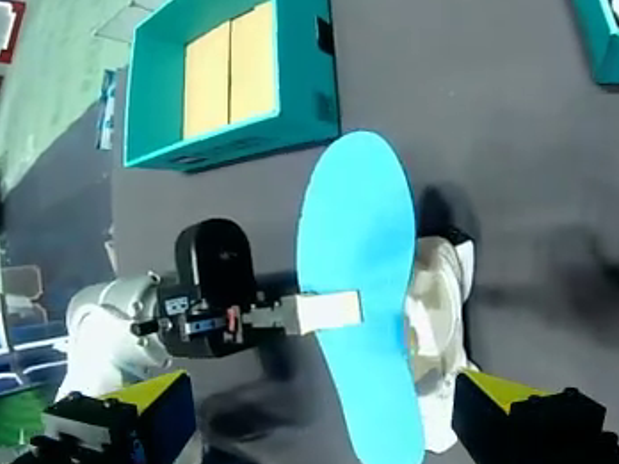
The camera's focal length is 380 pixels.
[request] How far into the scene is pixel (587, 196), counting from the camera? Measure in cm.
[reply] Maybe 34.6cm.
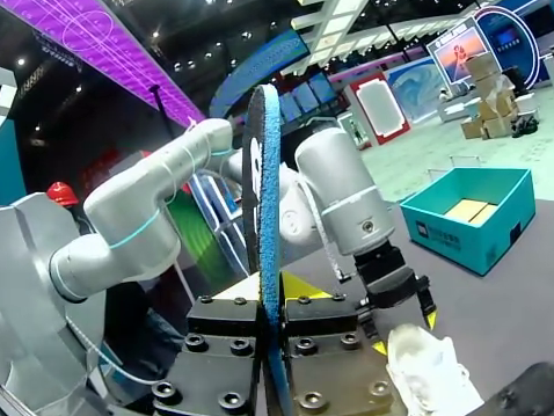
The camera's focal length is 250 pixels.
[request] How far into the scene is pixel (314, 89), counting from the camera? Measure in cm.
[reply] Maybe 734.4cm.
